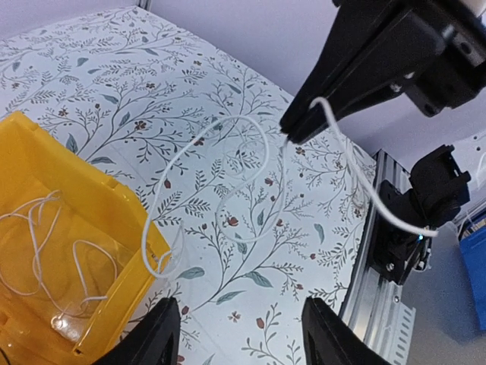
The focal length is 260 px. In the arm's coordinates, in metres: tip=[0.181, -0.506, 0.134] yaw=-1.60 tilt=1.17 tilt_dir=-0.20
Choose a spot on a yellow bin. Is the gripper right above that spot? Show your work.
Yellow bin: pixel (102, 212)
Spot straight below the gripper: (182, 333)
Offset right in the image ≈ -0.081 m
Offset up in the image ≈ 0.076 m
Image right, in the arm's axes = (cos(yaw), sin(yaw)) = (cos(-1.60), sin(-1.60)) = (-0.029, -1.000)
Image up, in the arm's axes = (-sin(yaw), cos(yaw)) = (1.000, -0.029)
Move = offset right · image right + offset up · image up = -0.081 · (-0.029, -1.000) + 0.076 · (1.000, -0.029) = (0.078, 0.079) m
New position = tip + move = (0.181, -0.506) + (0.078, 0.079) = (0.259, -0.427) m
Length of the move = √(0.078² + 0.079²) = 0.111 m
Lined up (within 0.02 m)? 0.111 ≥ 0.02, so no
